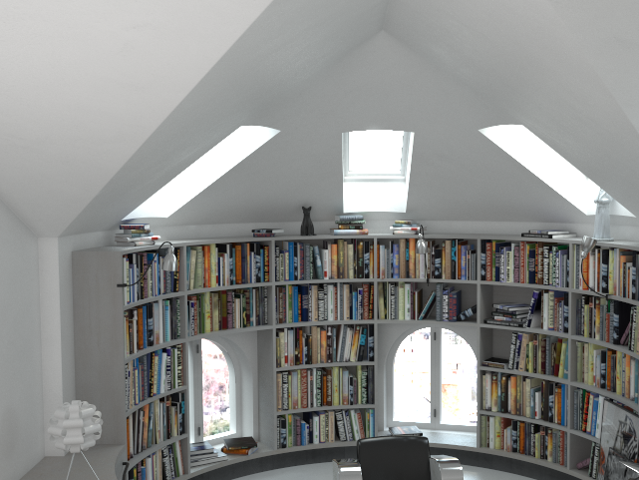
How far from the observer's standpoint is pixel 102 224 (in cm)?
653

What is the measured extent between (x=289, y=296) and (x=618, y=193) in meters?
3.01

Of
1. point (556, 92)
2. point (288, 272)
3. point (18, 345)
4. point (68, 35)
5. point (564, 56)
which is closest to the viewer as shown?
point (68, 35)

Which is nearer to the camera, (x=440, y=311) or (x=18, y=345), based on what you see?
(x=18, y=345)

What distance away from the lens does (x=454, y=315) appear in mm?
7806

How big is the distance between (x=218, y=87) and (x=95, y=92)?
0.61 metres

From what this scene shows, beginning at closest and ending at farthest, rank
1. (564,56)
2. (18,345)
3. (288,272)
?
1. (564,56)
2. (18,345)
3. (288,272)

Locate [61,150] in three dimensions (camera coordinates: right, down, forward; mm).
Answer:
(-1345, -468, 4695)

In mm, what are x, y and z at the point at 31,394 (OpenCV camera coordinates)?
(-1855, 997, 5802)

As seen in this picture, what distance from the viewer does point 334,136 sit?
7.03 metres

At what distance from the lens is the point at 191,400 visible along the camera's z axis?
644 inches

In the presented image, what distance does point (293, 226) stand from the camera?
321 inches

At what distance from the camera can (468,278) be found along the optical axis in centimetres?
773

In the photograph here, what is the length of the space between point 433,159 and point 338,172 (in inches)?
32.2

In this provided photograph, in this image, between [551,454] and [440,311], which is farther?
[440,311]

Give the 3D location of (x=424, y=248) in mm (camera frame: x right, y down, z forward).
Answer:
(899, 77, 7540)

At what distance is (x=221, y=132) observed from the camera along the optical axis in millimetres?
5968

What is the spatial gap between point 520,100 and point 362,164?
15.6 meters

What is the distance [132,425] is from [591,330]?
3607mm

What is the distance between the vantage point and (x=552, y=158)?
6.97 metres

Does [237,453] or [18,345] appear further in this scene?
[237,453]

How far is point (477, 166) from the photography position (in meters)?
7.18

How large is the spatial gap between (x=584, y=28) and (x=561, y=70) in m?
0.65
